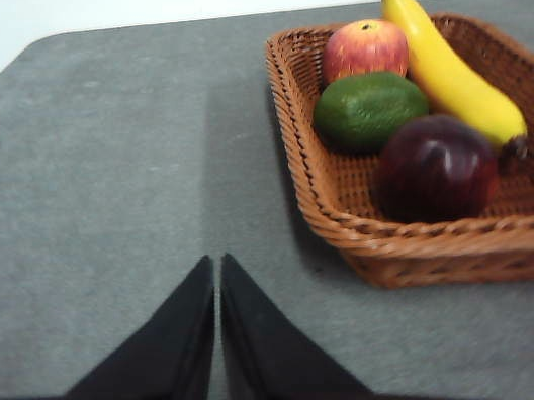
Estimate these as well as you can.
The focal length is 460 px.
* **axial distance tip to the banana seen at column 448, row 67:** 0.254 m
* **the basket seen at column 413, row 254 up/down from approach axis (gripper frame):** 0.037 m down
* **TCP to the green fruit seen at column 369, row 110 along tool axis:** 0.201 m
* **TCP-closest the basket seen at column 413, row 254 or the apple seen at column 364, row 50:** The basket
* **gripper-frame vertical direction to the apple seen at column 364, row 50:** Up
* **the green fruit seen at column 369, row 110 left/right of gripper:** Right
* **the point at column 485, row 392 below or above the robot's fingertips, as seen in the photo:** Below
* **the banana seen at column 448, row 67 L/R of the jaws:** Right
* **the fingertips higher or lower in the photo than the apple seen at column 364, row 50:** Lower
